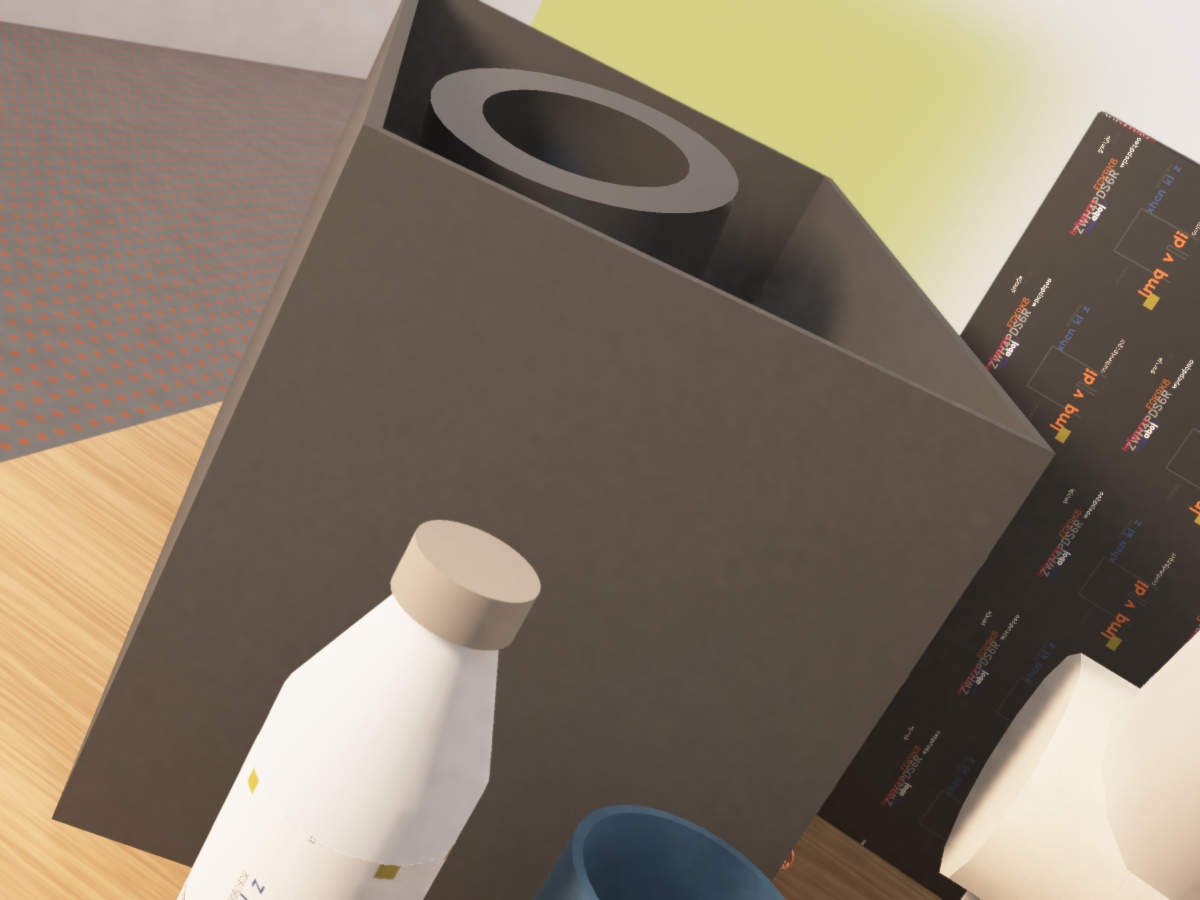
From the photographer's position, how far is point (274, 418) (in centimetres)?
40.2

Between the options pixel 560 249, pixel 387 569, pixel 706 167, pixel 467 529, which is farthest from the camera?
pixel 706 167

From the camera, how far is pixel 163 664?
0.429 meters

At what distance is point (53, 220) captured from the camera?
2689 mm

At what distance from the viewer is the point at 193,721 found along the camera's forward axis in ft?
1.432

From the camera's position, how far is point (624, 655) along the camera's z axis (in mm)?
437

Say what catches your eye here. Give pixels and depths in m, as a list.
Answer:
- bottle (377, 737): 0.335 m

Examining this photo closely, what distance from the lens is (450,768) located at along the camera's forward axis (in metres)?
0.342

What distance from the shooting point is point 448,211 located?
0.383 meters

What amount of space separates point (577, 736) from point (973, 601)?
23.3 centimetres

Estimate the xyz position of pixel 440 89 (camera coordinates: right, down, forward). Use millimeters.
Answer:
(-56, -126, 549)

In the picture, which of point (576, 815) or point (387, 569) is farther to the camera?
point (576, 815)

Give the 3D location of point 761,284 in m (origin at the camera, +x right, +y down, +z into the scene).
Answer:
(0.073, -0.074, 0.707)

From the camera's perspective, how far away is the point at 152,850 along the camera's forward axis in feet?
1.486

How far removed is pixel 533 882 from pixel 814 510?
0.143m

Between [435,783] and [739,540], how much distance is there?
12.2 cm

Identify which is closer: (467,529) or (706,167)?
(467,529)
